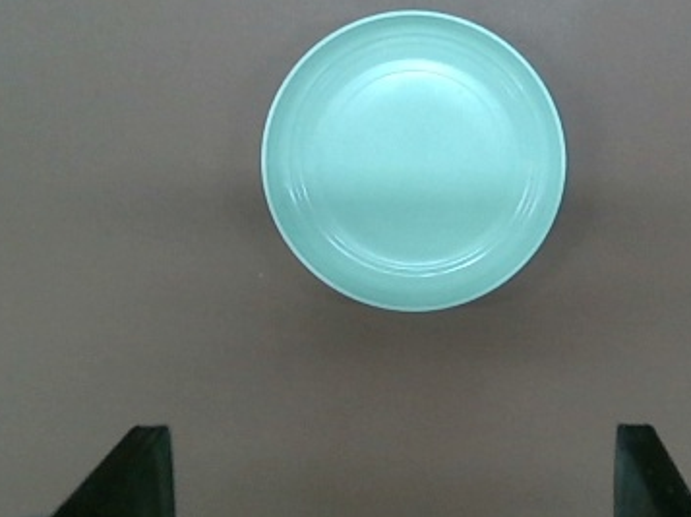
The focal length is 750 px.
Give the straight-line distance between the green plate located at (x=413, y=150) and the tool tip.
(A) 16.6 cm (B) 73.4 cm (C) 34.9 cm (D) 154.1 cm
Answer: (C) 34.9 cm
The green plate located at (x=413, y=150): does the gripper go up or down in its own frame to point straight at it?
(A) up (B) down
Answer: (A) up
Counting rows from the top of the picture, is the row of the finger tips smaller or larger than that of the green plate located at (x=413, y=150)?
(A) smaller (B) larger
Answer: (B) larger
